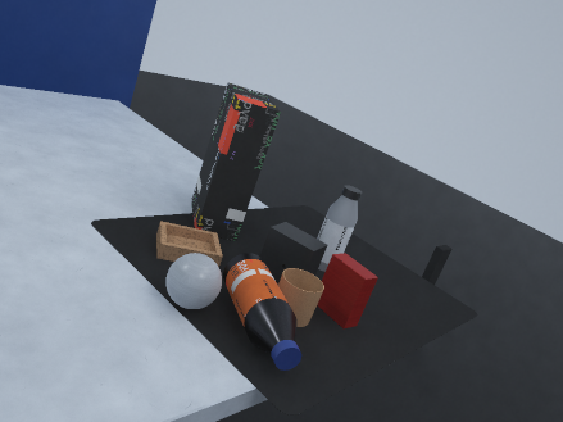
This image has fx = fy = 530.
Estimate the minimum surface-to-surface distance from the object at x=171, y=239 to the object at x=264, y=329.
2 in
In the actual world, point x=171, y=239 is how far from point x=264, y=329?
10 in
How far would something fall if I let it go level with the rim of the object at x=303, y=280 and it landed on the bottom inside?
2 in
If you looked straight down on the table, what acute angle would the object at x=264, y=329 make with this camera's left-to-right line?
70 deg
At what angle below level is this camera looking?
19 deg
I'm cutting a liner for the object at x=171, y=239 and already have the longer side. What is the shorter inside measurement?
2 in
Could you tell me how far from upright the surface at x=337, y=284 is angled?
0 deg
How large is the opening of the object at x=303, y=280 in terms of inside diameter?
2 in
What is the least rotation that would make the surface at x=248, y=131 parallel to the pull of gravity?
0 deg
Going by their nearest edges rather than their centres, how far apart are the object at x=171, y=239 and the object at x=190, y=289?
3 in
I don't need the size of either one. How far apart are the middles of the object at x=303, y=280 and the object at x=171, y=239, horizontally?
7 in
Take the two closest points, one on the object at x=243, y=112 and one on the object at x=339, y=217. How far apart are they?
5 in
